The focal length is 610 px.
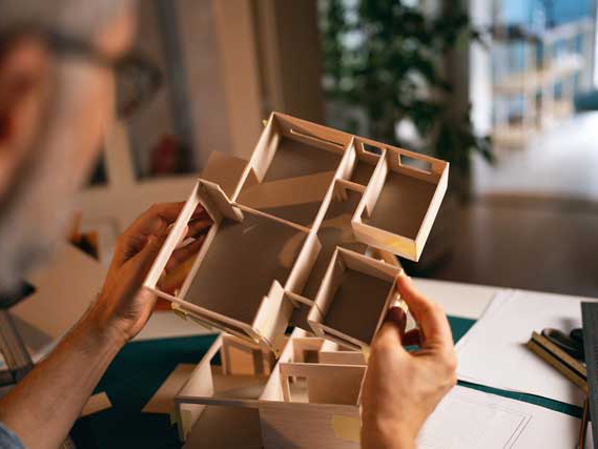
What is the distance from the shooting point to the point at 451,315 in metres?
1.35

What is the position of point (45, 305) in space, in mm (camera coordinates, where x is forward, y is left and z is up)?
(1402, 579, -185)

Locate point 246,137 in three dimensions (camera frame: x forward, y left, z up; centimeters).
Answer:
(273, 23, 39)

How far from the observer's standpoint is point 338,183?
0.94 m

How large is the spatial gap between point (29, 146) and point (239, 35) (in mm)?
2285

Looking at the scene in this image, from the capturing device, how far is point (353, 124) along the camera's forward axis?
10.9 feet

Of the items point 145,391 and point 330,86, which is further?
point 330,86

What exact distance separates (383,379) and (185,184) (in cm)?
219

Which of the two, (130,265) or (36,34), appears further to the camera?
(130,265)

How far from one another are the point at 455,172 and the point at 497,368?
2.63m

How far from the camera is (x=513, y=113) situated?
4.53 m

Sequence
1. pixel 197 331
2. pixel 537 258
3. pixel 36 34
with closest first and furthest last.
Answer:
pixel 36 34 < pixel 197 331 < pixel 537 258

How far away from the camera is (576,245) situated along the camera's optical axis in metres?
3.40

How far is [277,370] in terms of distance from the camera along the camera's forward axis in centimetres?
100

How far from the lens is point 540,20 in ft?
13.3

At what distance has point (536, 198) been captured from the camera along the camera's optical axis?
13.4 feet

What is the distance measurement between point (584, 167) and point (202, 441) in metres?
3.90

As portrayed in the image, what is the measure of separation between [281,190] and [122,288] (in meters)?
0.31

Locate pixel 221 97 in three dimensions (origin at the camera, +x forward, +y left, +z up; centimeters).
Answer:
(275, 35, 57)

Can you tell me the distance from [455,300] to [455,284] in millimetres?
118

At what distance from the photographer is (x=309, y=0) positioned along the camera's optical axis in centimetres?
286

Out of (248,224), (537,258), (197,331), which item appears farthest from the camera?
(537,258)

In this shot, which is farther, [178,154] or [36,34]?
[178,154]
